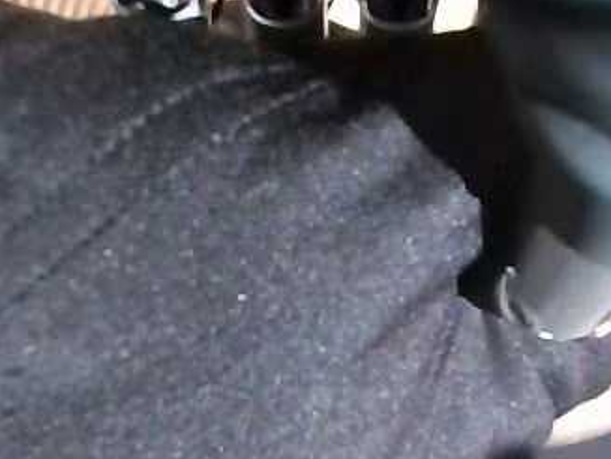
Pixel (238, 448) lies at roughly 8.6 cm from the camera.
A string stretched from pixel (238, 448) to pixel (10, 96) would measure 6.3 cm.
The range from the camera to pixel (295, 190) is 8.8 cm.
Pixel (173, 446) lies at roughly 8.6 cm from the camera.
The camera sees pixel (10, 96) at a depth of 9.2 cm.
